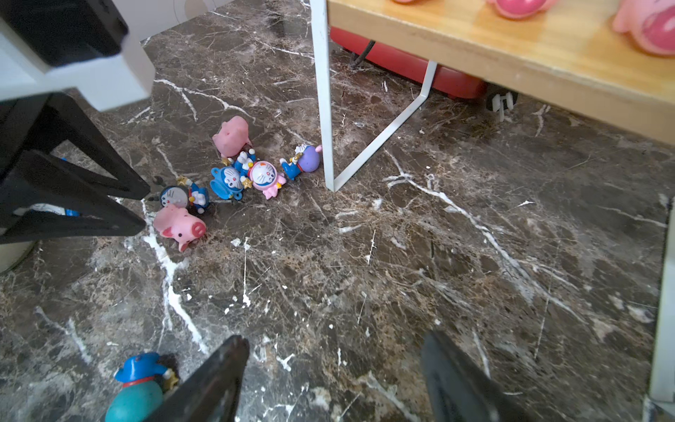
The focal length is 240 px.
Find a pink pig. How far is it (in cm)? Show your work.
Location: (174, 223)
Opposite edges: (160, 210), (195, 239)
Apparent span = sqrt((195 - 160)^2 + (239 - 210)^2) = 45 px
True span ≈ 4.1 cm
Distance = focal length * true span / apparent span = 240 * 4.1 / 45 = 21.9 cm
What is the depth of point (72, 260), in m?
0.232
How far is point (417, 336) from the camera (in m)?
0.186
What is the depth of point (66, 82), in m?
0.105
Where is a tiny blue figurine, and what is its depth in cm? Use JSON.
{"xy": [226, 183], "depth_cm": 24.1}
